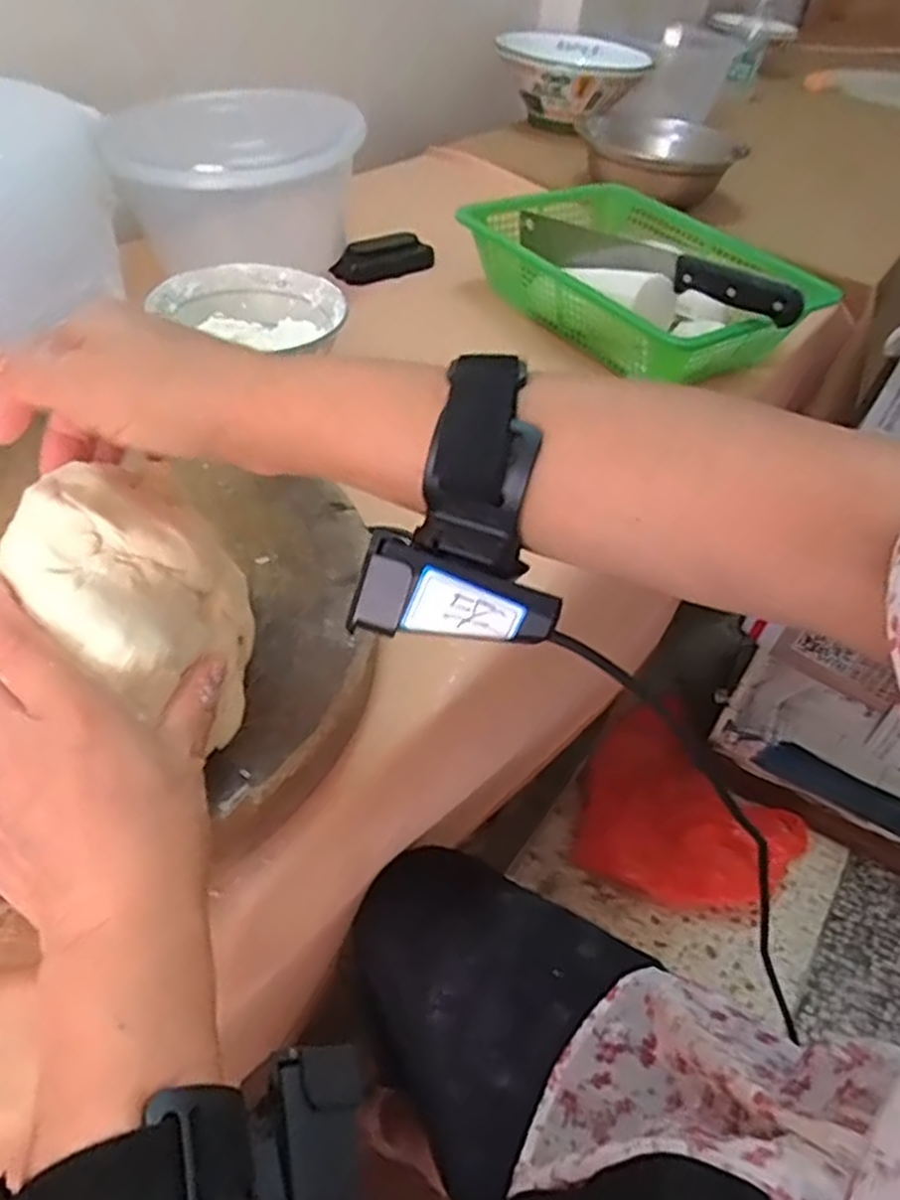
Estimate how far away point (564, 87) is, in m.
1.083
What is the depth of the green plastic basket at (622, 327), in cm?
73.6
